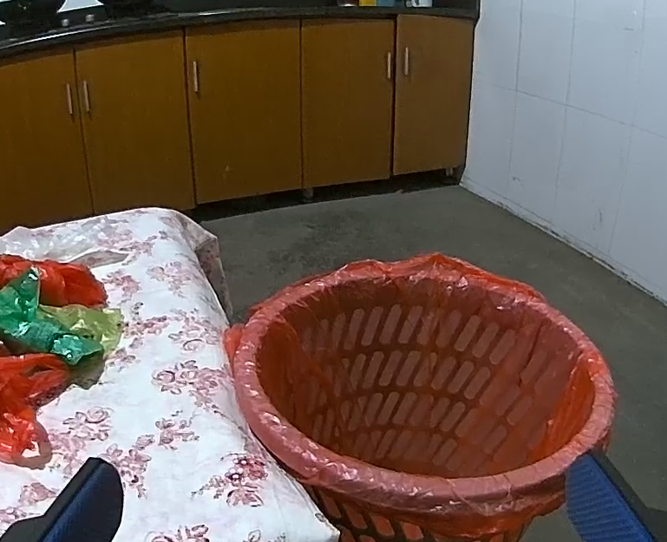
### Camera-to-surface at (172, 69) range? Give it in meters.
1.69 metres

### Give me the depth of the surface at (77, 43). Give it in meters.
1.52 metres

### Which one is farther, camera-wise: the surface at (210, 315) or the surface at (570, 540)?
the surface at (570, 540)

### What's the camera's distance to the surface at (124, 197)? Give it in meters.
1.81 metres

### What depth does the camera see the surface at (255, 68) at? Give it in meters.
1.80 metres

### Tell me the distance between the camera and the surface at (441, 62). Give it in meters.
2.05 metres

